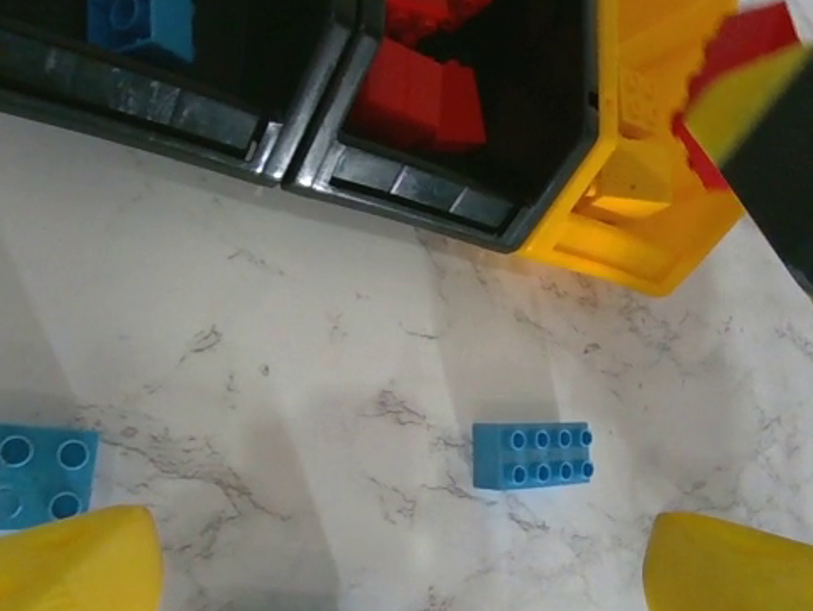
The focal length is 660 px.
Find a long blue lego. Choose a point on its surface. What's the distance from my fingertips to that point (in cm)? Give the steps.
Where the fingertips would meet: at (403, 544), depth ≈ 9.5 cm
Long blue lego: at (518, 457), depth ≈ 31.4 cm
Forward = object depth - fingertip depth = 31.4 - 9.5 = 21.9 cm
Right of the fingertips ≈ 5.7 cm
Down from the fingertips ≈ 2.7 cm
Straight-line distance = sqrt(forward^2 + right^2 + down^2) = sqrt(21.9^2 + 5.7^2 + 2.7^2) = 22.8 cm
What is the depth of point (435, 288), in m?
0.323
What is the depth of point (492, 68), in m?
0.332
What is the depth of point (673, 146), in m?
0.372
